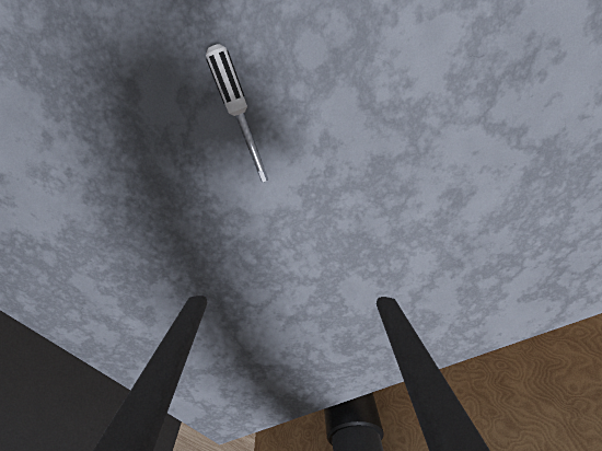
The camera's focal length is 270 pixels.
How much distance separates the camera from point (273,203), in metres? -> Around 0.253 m
Which lies at a shorter distance from the camera: the screwdriver at (233,97) or point (50,296)? -> The screwdriver at (233,97)
What's the depth to point (576,446), in metres? -> Around 0.342 m
In this picture, how far from the camera is point (509,247), in metres? -> Around 0.289 m
whats closer to the camera point (411,270) or point (523,361) -> Point (411,270)
how far apart point (273,203) and the screwdriver at (233,97)
Report lengths in metres. -> Around 0.093 m
what is distance of point (490,438) to the camera
Report lengths in metres. -> Around 0.383 m
